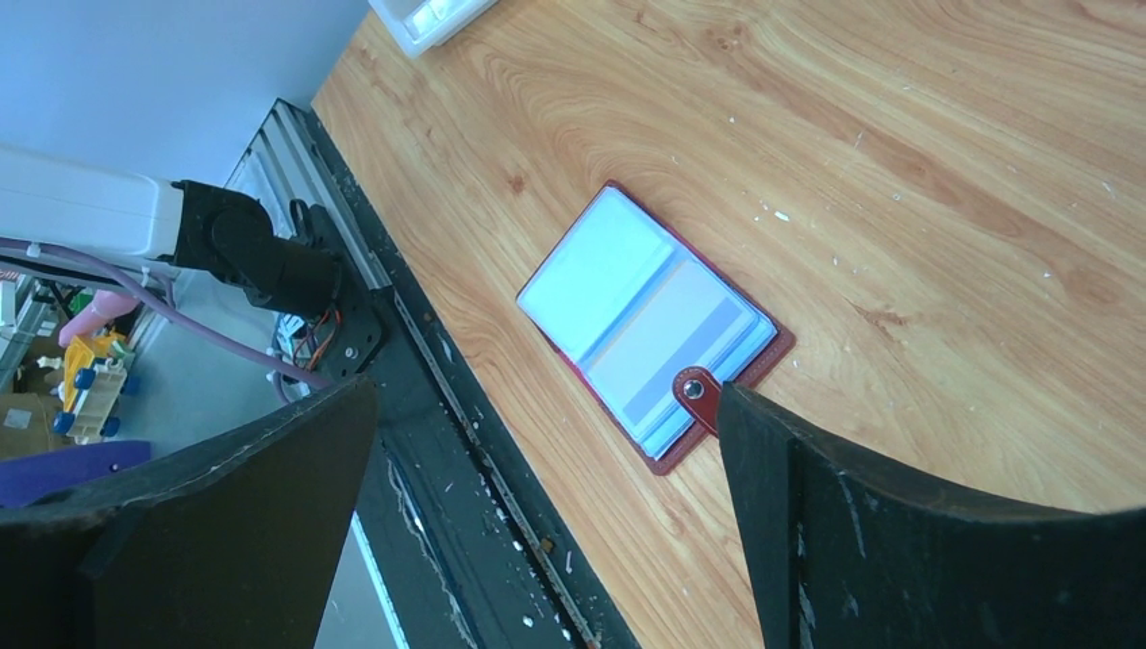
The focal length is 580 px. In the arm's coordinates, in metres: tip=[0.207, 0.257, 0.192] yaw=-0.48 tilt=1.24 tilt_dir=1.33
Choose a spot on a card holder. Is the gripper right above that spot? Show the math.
Card holder: at (638, 311)
Spot straight below the gripper: (756, 440)
Error right in the picture ≈ -0.058 m
Error up in the picture ≈ 0.076 m
Picture right, in the arm's axes = (cos(yaw), sin(yaw)) = (cos(-0.48), sin(-0.48)) = (0.887, -0.462)
Picture up, in the arm's axes = (-sin(yaw), cos(yaw)) = (0.462, 0.887)
Move = error right × picture right + error up × picture up = -0.058 × (0.887, -0.462) + 0.076 × (0.462, 0.887) = (-0.016, 0.094) m
New position = tip + move = (0.207, 0.257) + (-0.016, 0.094) = (0.191, 0.351) m
Distance to move = √((-0.016)² + 0.094²) = 0.095 m
Lined up (within 0.02 m)? 0.095 ≥ 0.02, so no
